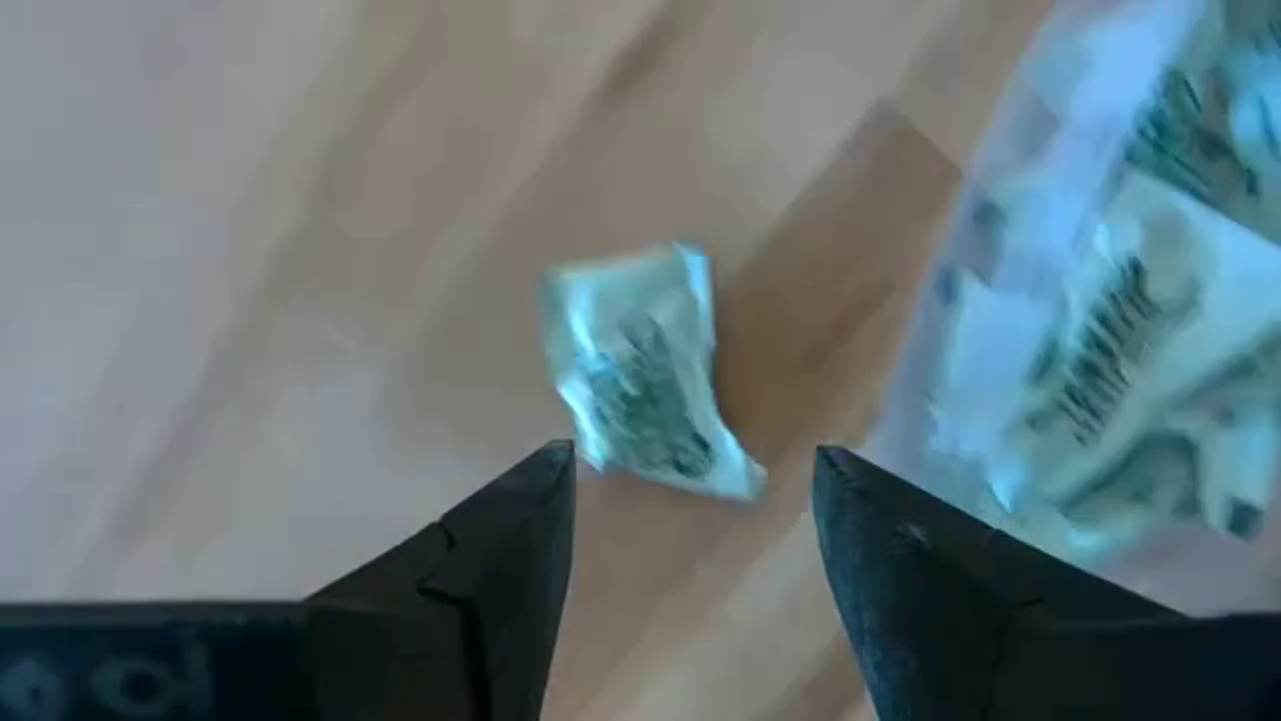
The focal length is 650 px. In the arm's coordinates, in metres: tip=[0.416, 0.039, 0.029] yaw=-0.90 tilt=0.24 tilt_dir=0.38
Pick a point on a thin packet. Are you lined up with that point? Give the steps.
Thin packet: pixel (629, 329)
Going straight down, the gripper lands at: (689, 449)
Error right in the picture ≈ -0.011 m
Error up in the picture ≈ 0.024 m
Picture right, in the arm's axes = (cos(yaw), sin(yaw)) = (cos(-0.90), sin(-0.90)) = (0.622, -0.783)
Picture up, in the arm's axes = (-sin(yaw), cos(yaw)) = (0.783, 0.622)
Move = error right × picture right + error up × picture up = -0.011 × (0.622, -0.783) + 0.024 × (0.783, 0.622) = (0.012, 0.024) m
Goal = tip + move = (0.416, 0.039) + (0.012, 0.024) = (0.428, 0.063) m
Distance to move = √(0.012² + 0.024²) = 0.027 m
Lined up (within 0.02 m)? 0.027 ≥ 0.02, so no
